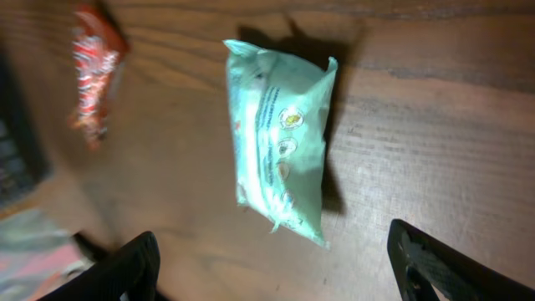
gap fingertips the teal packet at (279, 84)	8 centimetres
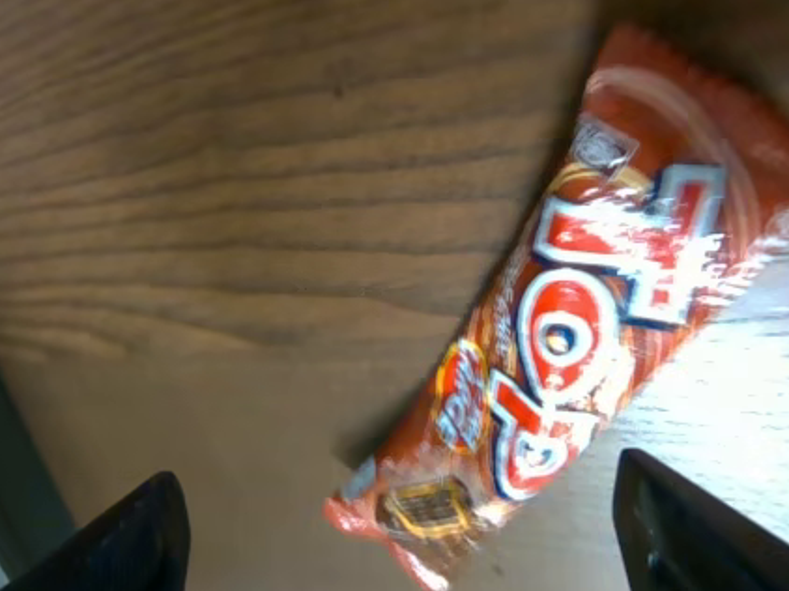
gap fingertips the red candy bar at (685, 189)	8 centimetres
